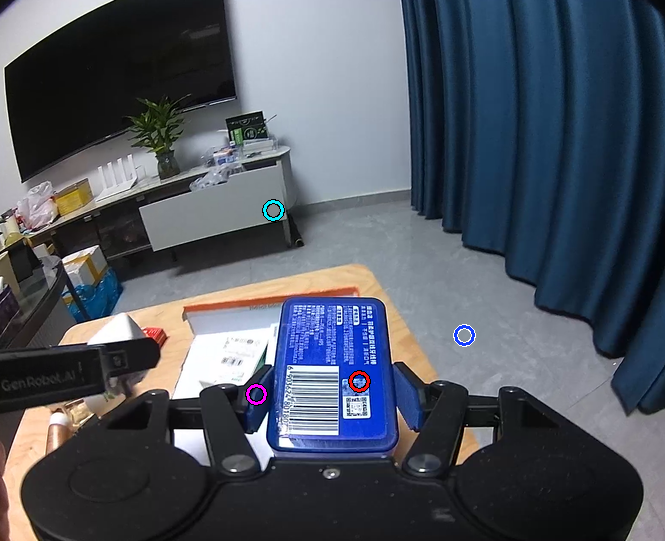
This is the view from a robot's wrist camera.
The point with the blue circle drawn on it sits 872 mm from the camera.
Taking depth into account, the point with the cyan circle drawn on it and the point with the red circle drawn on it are 1211 mm apart.
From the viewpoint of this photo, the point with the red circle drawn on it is 123 mm away.
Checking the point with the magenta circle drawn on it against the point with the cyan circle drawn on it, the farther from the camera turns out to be the point with the cyan circle drawn on it.
